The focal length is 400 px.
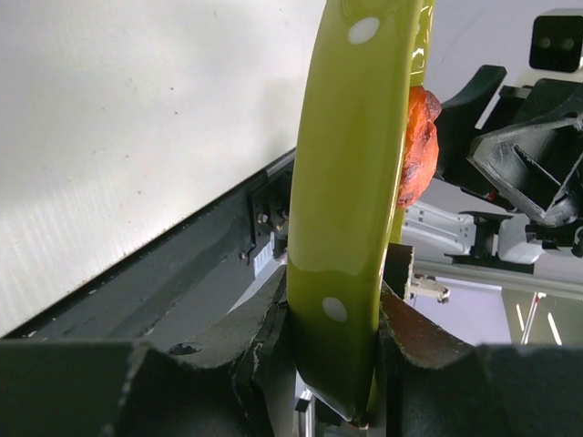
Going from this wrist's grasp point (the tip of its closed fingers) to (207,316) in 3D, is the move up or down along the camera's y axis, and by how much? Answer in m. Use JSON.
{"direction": "down", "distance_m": 0.082}

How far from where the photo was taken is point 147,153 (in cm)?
31.0

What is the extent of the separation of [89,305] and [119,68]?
160mm

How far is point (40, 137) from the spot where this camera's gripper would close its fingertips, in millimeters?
184

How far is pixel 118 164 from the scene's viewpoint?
0.286 metres

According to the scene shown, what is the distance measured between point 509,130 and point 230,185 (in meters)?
0.287

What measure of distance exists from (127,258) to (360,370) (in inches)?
10.06

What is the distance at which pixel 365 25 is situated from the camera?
0.087 metres

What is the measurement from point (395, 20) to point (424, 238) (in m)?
0.517

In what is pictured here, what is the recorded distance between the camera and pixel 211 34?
14.39 inches

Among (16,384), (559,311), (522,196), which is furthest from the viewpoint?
(559,311)

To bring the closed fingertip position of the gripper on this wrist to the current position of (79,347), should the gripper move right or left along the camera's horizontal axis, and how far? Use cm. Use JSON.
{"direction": "left", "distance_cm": 3.3}

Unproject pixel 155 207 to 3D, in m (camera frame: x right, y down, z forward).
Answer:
(-0.107, -0.009, 0.326)

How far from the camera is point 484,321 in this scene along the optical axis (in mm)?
3301

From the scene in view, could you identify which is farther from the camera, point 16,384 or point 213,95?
point 213,95

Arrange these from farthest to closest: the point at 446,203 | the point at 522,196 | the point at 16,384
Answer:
the point at 446,203
the point at 522,196
the point at 16,384

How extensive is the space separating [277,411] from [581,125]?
0.889ft

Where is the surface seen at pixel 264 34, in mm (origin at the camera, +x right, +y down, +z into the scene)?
(-30, -212, 461)

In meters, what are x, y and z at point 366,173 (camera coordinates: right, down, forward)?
(0.017, -0.010, 0.087)

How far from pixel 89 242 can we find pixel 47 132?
7.4 centimetres

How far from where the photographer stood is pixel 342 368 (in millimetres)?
98

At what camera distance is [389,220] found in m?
0.088

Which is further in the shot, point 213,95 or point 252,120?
point 252,120

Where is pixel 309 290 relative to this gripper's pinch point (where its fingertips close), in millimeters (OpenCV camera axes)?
(-10, -2, -50)

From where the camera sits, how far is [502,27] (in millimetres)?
648

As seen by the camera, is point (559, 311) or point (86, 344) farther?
point (559, 311)

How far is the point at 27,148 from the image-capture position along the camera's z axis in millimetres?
225
